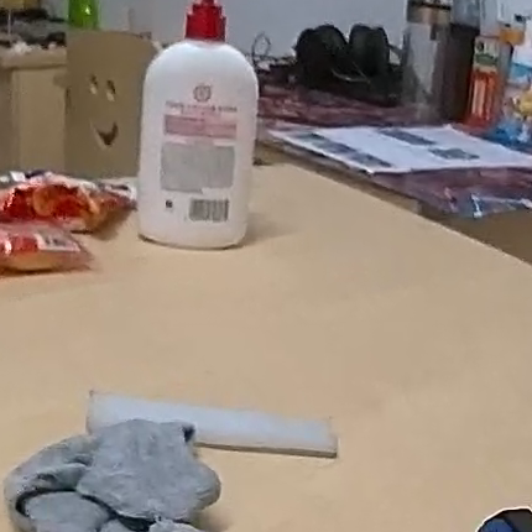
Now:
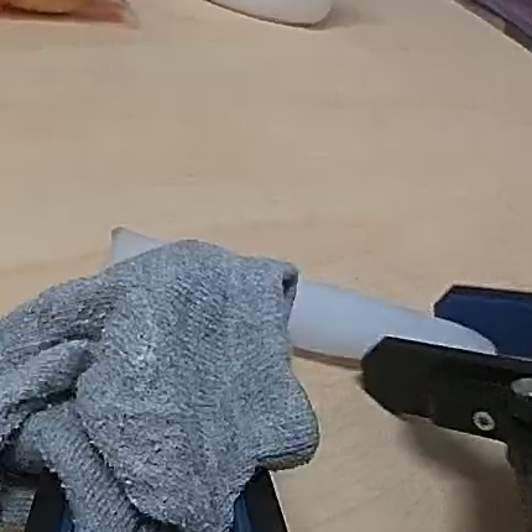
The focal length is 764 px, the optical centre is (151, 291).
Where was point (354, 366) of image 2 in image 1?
[229, 450]
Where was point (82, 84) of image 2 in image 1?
[61, 315]
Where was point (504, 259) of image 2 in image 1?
[359, 377]
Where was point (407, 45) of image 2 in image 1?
[315, 244]
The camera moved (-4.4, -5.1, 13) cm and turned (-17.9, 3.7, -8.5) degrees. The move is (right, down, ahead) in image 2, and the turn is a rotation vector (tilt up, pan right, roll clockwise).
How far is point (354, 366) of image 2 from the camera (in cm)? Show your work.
Same point in image 1: (229, 450)
Lens distortion: too large to triangulate
Depth ≈ 19.4 cm
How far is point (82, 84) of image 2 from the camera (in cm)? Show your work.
Same point in image 1: (61, 315)
Lens distortion: too large to triangulate
Depth ≈ 27.9 cm
